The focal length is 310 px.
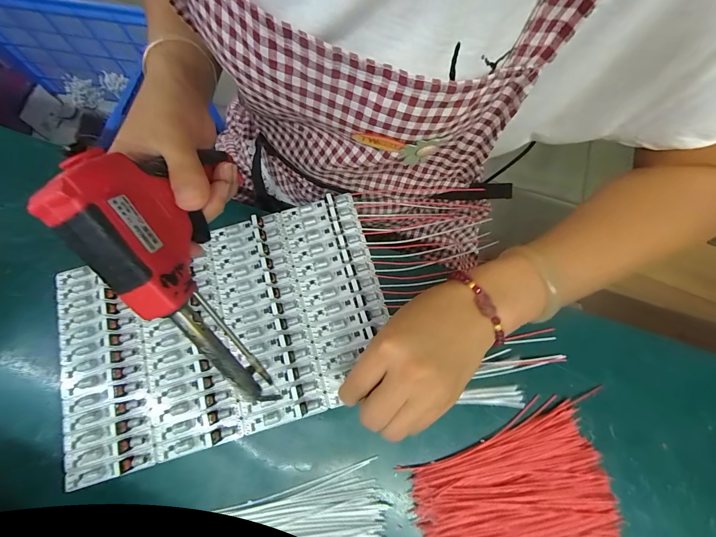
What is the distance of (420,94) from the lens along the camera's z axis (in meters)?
0.19

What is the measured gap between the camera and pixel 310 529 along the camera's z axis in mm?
246

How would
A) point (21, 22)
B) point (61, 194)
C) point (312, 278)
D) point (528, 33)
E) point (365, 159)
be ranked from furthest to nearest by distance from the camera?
point (21, 22) > point (312, 278) > point (365, 159) > point (528, 33) > point (61, 194)

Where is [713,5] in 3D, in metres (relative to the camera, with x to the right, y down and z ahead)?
(0.183, -0.135, 0.156)

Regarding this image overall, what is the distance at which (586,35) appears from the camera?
0.18 meters

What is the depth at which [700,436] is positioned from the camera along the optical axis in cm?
26.3

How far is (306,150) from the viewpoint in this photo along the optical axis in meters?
0.31

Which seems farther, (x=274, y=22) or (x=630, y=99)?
(x=630, y=99)

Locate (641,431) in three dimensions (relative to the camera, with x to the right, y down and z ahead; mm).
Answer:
(242, 139, 264)

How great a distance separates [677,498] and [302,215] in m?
0.41

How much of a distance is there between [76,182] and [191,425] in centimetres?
21.7

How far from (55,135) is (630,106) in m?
1.64

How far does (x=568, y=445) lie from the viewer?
0.843 feet

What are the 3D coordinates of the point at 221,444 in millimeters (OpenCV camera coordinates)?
(-116, 150, 266)

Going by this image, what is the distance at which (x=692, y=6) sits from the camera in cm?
16.0

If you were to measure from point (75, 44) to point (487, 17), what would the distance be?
52.44 inches

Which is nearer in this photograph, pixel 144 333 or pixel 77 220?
pixel 77 220

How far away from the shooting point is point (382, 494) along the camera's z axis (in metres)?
0.26

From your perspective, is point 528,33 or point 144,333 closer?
point 528,33

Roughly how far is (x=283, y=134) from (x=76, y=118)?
1.40 m

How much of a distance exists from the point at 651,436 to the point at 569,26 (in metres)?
0.32

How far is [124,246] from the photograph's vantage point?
0.515 ft

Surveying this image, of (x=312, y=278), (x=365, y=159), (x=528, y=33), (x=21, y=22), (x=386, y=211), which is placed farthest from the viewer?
(x=21, y=22)
